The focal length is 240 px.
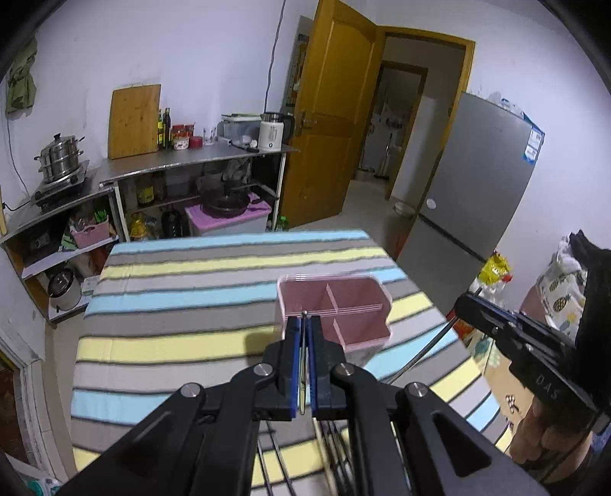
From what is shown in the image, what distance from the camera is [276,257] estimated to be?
0.55 meters

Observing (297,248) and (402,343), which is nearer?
(402,343)

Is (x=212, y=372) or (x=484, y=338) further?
(x=484, y=338)

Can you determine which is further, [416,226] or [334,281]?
[416,226]

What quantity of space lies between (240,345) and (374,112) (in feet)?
12.65

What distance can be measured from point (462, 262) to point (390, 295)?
2.851 ft

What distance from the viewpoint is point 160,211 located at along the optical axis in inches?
53.63

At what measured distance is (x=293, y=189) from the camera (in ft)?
5.62

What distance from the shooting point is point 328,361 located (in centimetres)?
8.5

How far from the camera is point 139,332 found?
0.32 meters

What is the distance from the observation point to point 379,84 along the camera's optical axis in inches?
103.81

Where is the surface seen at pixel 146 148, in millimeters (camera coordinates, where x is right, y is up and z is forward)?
(-924, 670, 1046)

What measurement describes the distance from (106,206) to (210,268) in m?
0.86

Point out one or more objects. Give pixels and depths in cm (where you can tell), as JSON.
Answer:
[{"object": "yellow door", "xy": [328, 115], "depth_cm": 149.3}, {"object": "thin metal utensil", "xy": [303, 366]}, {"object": "pink utensil holder", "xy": [336, 313], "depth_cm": 29.2}, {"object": "grey fridge", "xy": [470, 183], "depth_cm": 90.6}, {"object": "steel kitchen counter", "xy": [183, 164]}, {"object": "striped tablecloth", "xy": [191, 305], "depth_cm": 39.0}]

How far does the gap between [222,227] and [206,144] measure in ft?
1.89

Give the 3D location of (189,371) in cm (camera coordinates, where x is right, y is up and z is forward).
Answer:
(-17.0, -16.5, 29.7)

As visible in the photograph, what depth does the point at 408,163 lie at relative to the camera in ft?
8.77

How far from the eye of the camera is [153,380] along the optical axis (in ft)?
0.87
